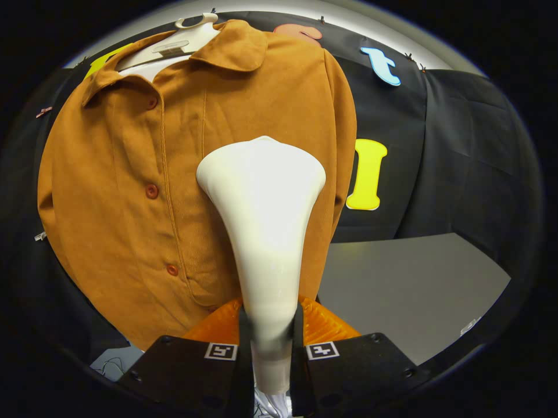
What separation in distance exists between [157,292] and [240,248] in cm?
16.8

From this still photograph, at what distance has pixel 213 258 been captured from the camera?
0.173 metres

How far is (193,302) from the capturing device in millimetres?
182

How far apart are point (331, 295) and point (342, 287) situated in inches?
0.91

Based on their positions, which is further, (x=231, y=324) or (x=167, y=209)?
(x=167, y=209)

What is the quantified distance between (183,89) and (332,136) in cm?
15.1

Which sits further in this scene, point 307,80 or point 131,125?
point 307,80

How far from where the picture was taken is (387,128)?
1.955ft

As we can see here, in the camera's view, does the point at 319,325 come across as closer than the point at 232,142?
Yes

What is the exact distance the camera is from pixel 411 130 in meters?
0.612

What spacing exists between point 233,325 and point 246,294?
0.024 m

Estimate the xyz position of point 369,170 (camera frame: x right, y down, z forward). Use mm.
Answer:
(346, -169, 654)

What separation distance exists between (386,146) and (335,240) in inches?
19.29

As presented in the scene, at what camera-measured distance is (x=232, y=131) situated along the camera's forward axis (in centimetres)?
15.0

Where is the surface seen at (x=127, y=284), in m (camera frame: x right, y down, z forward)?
(-0.195, 0.108, 0.166)

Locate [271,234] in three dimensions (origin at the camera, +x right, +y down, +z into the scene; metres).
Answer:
(-0.004, 0.016, 0.107)

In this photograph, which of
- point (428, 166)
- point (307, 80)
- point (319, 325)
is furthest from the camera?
point (428, 166)

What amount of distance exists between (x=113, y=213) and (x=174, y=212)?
0.080m

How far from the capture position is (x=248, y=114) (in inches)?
5.84

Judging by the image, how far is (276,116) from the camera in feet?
0.502

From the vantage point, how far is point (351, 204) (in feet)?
2.284

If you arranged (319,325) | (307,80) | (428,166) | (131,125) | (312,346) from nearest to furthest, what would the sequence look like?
(312,346) < (319,325) < (131,125) < (307,80) < (428,166)

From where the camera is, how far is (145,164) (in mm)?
138
